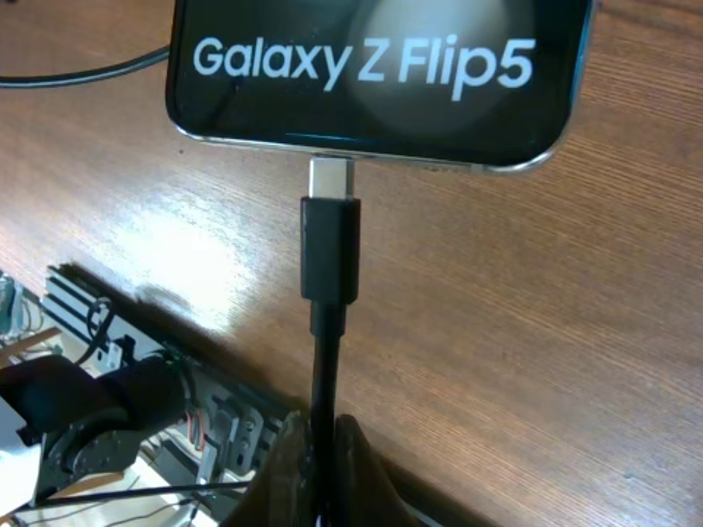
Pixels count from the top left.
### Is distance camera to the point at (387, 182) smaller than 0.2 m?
no

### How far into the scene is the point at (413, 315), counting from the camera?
~33.8 cm

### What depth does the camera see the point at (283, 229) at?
~37.5 cm

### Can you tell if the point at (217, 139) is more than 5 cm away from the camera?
yes

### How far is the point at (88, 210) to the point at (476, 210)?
~38.8 cm

